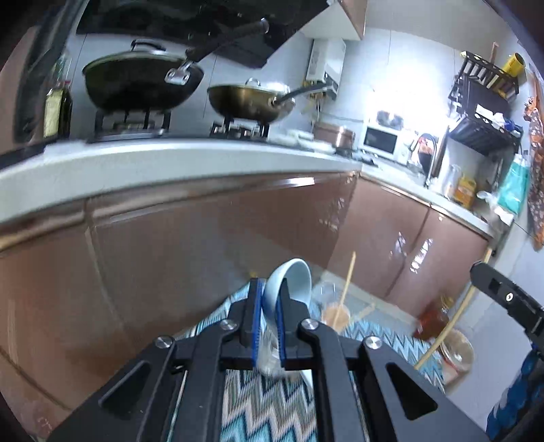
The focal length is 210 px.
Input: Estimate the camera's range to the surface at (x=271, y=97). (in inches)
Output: It's roughly 21.4 in from the lens.
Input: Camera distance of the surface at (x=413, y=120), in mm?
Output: Around 1160 mm.
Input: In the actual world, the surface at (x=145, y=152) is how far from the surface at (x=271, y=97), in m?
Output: Around 0.490 m.
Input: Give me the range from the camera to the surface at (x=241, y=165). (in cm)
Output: 33.2 cm, roughly.
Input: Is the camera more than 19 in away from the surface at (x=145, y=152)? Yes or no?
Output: No.
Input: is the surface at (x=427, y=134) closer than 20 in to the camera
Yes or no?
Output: No.
